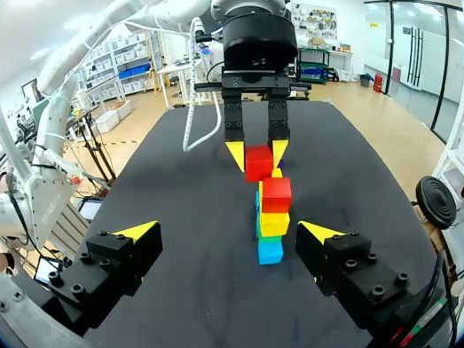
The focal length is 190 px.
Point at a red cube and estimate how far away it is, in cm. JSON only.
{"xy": [276, 189], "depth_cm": 19.3}
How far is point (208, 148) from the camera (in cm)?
47.6
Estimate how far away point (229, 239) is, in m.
0.27
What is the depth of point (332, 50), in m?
3.50
